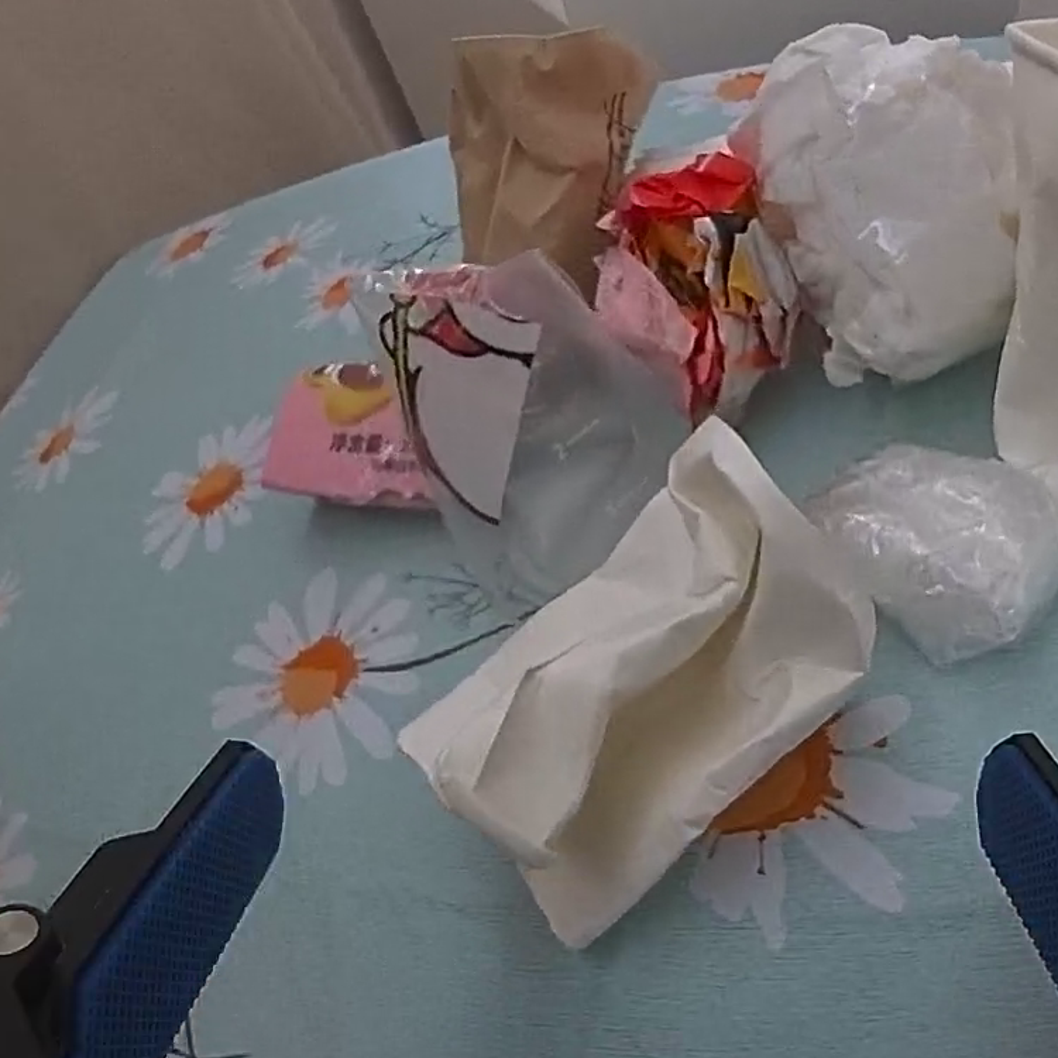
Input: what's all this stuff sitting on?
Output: a table with a floral cover
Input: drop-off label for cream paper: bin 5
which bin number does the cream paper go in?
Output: The cream paper goes in bin 5.
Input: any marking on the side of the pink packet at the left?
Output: Yes, it has dark printed Chinese characters below a yellow graphic.
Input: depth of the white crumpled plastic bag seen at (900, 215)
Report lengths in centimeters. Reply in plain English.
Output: Estimated at 15.7 cm.
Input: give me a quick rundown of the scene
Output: Assorted used packaging is spread over a table, including paper bags, clear and white crumpled plastic, and some pink and red wrappers. A crumpled cream paper piece lies in front, between two blue-padded gripper fingers. A brown paper bag stands toward the back.
